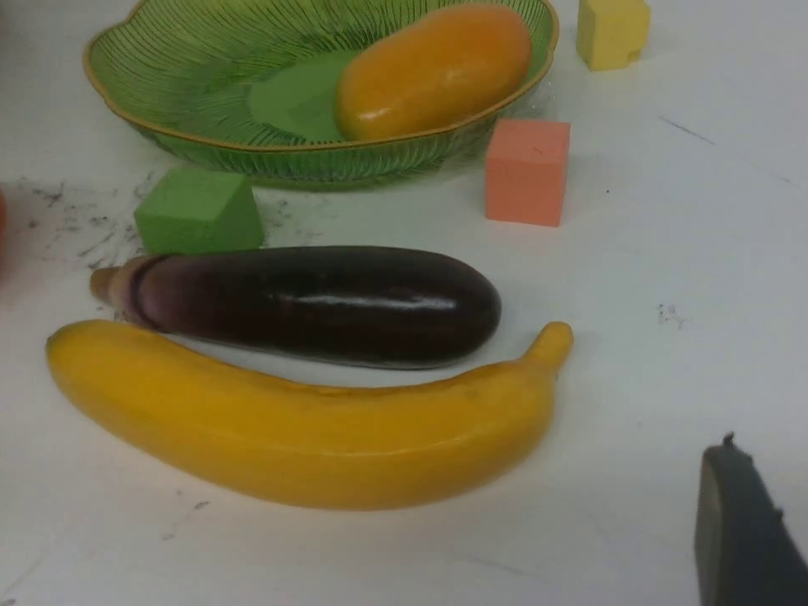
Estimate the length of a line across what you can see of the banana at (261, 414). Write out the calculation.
Actual size ≈ 15.7 cm
Opposite edges: (85, 414), (551, 416)
Apparent size = √((551 − 85)² + (416 − 414)²) = 466 px
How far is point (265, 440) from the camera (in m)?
0.23
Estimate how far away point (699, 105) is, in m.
0.44
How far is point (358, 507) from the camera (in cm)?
23.6
